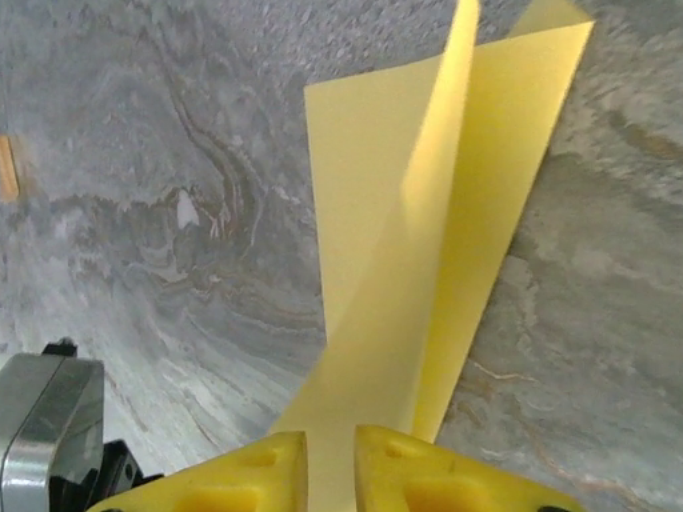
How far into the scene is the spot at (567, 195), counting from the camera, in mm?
111 mm

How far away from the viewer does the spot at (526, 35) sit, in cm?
11.2 cm

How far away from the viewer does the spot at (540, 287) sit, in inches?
4.7 in

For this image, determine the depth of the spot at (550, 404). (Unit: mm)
121 mm

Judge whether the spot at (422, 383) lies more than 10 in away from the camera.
Nope

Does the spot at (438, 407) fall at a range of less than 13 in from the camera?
Yep

